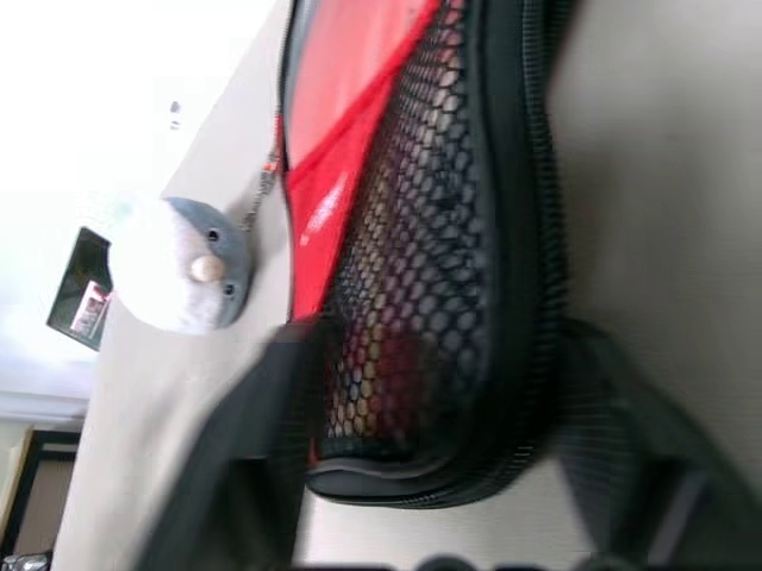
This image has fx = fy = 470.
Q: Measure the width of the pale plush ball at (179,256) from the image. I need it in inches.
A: 3.3 inches
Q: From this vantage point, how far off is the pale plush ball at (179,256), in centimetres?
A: 24.1 centimetres
